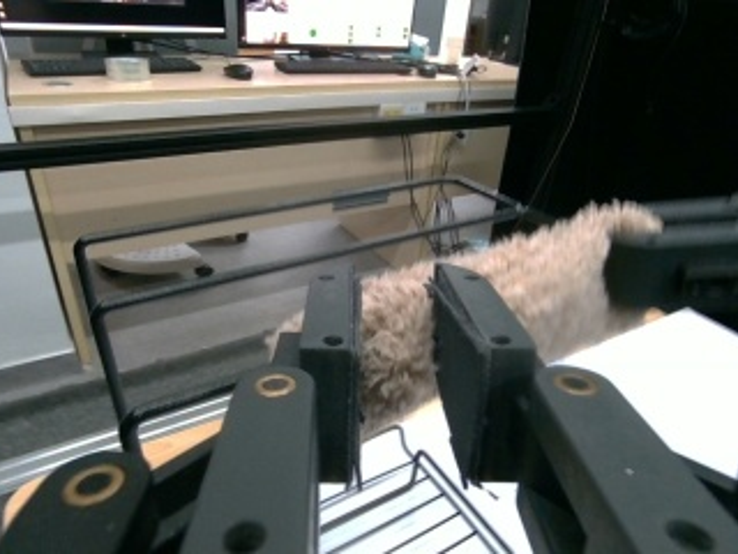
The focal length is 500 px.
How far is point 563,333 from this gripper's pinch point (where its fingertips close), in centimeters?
7.6

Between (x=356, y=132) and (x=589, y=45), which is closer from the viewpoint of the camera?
(x=356, y=132)

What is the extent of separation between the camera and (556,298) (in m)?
0.158

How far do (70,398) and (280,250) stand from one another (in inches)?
39.52

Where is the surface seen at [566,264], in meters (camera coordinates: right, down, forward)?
(0.062, -0.004, 0.160)

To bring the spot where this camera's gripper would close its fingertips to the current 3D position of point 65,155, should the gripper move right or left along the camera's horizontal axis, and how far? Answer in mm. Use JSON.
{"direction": "left", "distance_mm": 523}

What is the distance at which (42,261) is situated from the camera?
3.826ft

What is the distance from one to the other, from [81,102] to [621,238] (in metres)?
1.201

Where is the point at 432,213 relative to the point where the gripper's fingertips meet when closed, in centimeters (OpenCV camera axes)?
(21.9, -23.2, 167.7)

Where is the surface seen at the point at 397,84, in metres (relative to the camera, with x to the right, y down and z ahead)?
(0.084, -0.573, 1.493)

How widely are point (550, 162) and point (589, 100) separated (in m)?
0.191

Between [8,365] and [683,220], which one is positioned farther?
[8,365]

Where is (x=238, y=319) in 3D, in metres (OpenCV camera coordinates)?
(-0.429, 0.140, 1.627)

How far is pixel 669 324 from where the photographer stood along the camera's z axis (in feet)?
2.203

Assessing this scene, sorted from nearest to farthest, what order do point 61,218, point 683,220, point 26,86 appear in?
1. point 683,220
2. point 26,86
3. point 61,218

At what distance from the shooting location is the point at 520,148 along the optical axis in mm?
1503

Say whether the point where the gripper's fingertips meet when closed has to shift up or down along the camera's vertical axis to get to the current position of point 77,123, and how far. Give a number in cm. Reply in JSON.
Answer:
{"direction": "up", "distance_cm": 34.6}

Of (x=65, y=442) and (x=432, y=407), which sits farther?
(x=65, y=442)

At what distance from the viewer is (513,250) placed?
6.63 inches

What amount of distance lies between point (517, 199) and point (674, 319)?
95.1cm

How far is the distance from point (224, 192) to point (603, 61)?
1.090 meters

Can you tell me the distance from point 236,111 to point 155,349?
2.400 feet

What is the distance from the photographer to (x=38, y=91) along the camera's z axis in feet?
3.419

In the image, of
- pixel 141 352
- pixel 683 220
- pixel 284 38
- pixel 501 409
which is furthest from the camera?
pixel 284 38

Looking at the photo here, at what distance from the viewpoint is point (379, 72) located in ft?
5.225

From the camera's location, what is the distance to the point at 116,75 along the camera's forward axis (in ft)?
3.869

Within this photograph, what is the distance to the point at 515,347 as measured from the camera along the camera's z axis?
0.077m
